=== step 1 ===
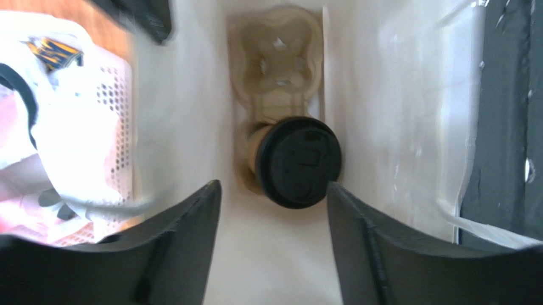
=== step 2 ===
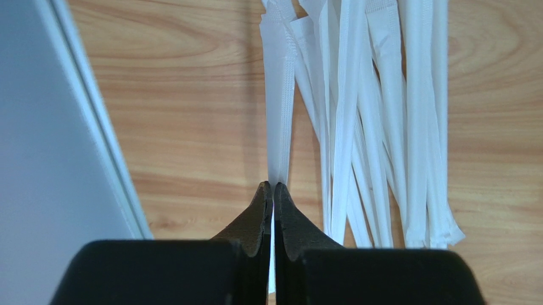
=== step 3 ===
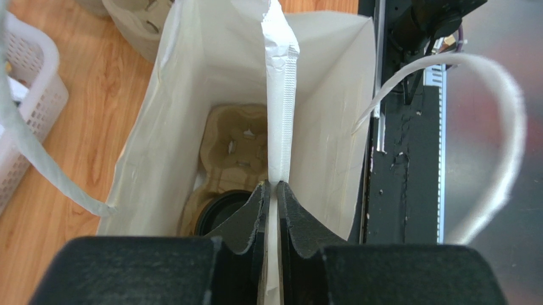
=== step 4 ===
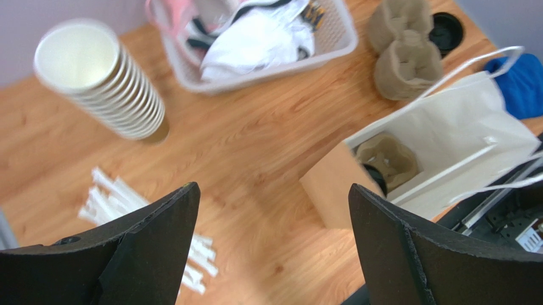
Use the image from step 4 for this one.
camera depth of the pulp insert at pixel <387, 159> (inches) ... 22.6
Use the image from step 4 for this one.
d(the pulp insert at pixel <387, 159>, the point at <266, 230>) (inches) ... 11.4
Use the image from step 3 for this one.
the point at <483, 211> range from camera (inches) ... 17.7
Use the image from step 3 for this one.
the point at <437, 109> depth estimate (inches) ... 18.2
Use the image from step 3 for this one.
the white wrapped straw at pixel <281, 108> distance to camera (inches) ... 4.7
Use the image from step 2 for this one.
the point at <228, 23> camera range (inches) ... 5.8
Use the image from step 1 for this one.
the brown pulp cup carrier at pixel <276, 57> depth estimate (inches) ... 13.7
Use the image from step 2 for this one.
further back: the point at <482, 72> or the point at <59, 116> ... point at <59, 116>
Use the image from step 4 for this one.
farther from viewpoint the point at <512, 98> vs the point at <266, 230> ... point at <512, 98>
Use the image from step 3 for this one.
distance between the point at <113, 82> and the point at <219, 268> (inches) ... 17.4
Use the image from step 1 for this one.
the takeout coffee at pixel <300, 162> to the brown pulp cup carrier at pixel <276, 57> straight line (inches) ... 6.0
